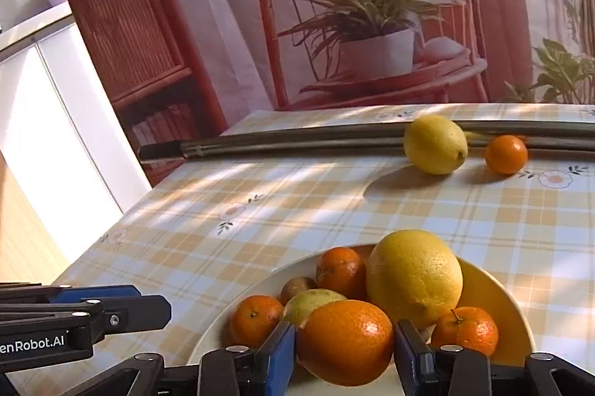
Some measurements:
Does the lemon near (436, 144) fall inside the right half of the frame?
(A) yes
(B) no
A
If the gripper is at the image centre, which way, right or left, must it move in the image to reach the lemon?
(A) left
(B) right
B
